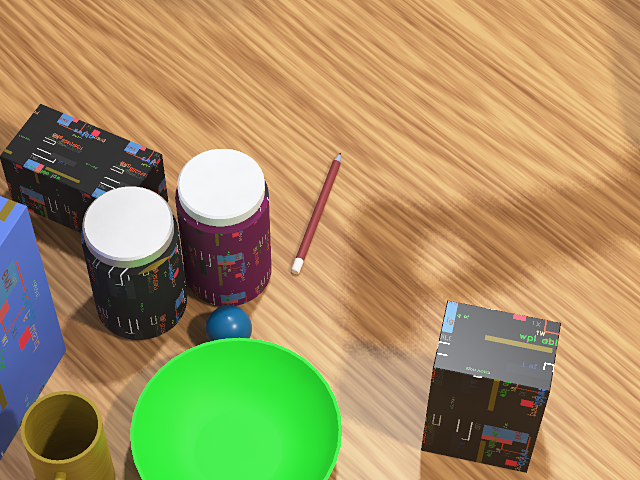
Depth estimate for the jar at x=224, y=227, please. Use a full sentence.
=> From the viewpoint of this photo, the jar at x=224, y=227 is 4.2 ft away.
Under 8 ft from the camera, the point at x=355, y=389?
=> yes
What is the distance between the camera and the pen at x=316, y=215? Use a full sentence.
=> The camera is separated from the pen at x=316, y=215 by 4.7 ft.
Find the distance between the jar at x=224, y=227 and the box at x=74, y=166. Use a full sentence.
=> The distance from the jar at x=224, y=227 to the box at x=74, y=166 is 0.6 ft.
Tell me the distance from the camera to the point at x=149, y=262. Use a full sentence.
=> Along the camera's viewing axis, the point at x=149, y=262 is 4.2 ft out.
